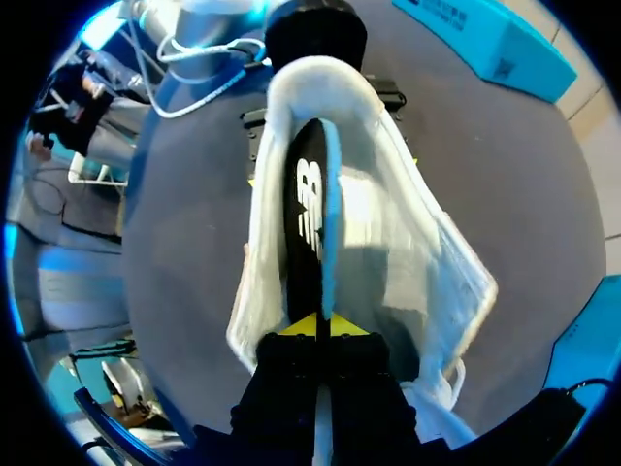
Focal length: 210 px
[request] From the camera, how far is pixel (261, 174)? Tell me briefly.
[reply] From the viewpoint of this photo, pixel (261, 174) is 3.7 in away.
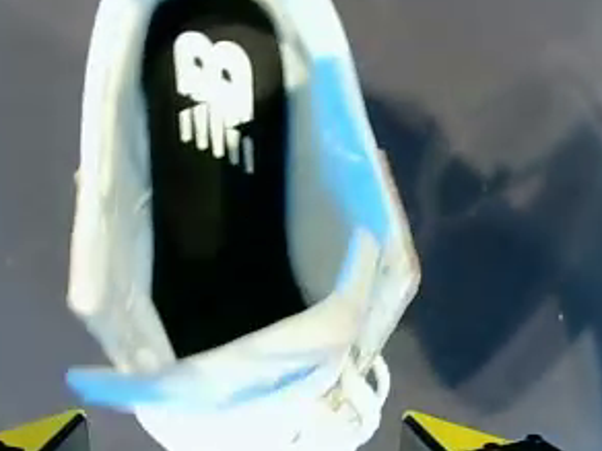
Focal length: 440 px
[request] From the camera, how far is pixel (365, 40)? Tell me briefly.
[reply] From the viewpoint of this photo, pixel (365, 40) is 8.2 in away.
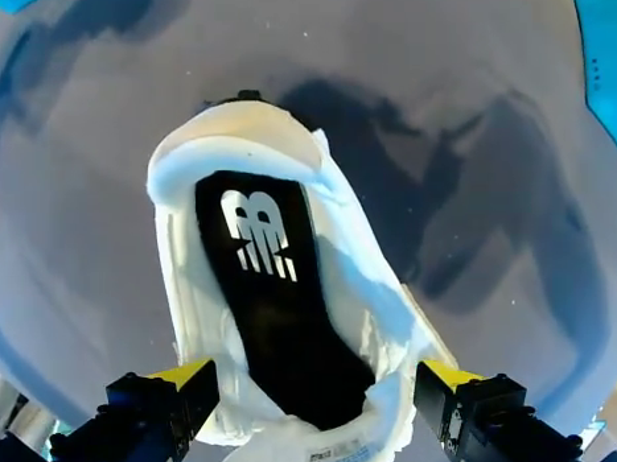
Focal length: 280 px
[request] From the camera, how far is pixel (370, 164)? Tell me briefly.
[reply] From the viewpoint of this photo, pixel (370, 164) is 7.2 in away.
